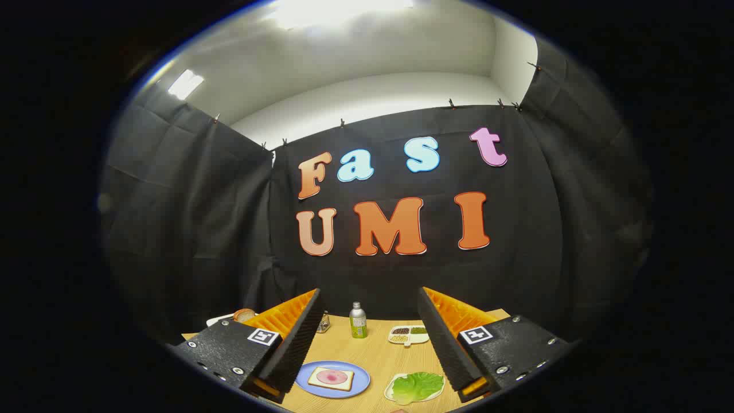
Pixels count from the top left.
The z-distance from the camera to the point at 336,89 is 1.6 m.
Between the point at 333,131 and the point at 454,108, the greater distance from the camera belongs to the point at 333,131.
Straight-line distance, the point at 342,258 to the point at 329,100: 1.7 m.
